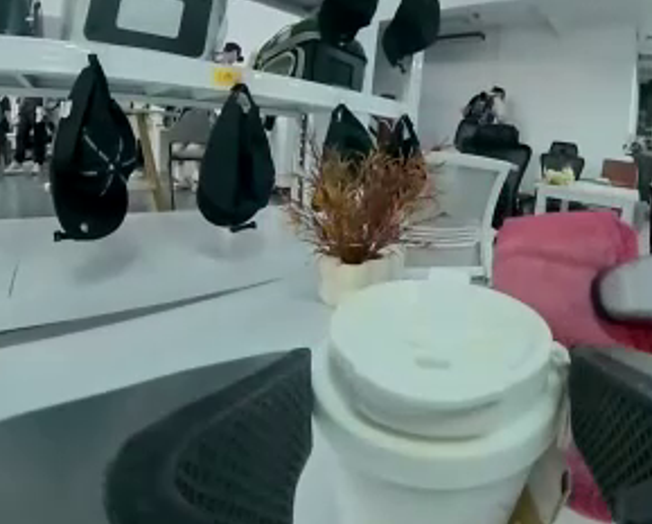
**Question:** Taking depth into account, what's the distance between the spot at pixel 583,188 and the spot at pixel 468,91?
**Answer:** 3086 millimetres.

**Question:** Give a pixel on any cup, and its distance along the optical axis in millimeters.
**Answer:** 432,455, 75 millimetres

**Question:** In the actual world, the spot at pixel 350,428 is how far from the spot at pixel 594,457?
**Answer:** 66 millimetres.

**Question:** At which pixel can you see the cloth, and how far away, in millimeters?
**Answer:** 578,274, 121 millimetres

